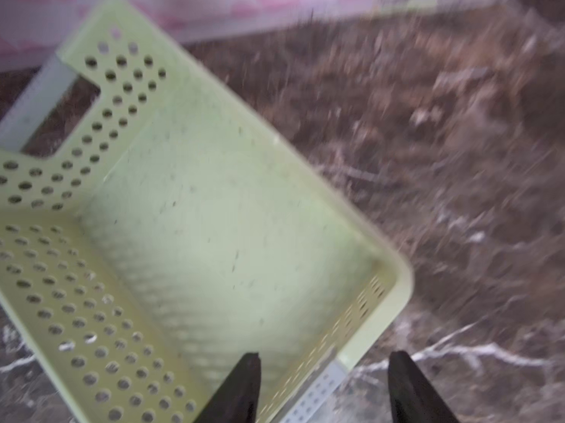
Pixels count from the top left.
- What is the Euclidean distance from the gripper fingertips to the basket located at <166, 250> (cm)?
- ~22.4 cm
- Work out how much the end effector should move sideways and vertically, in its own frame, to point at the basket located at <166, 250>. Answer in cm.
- left: 15.5 cm and down: 5.1 cm
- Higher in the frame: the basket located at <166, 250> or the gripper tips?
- the basket located at <166, 250>
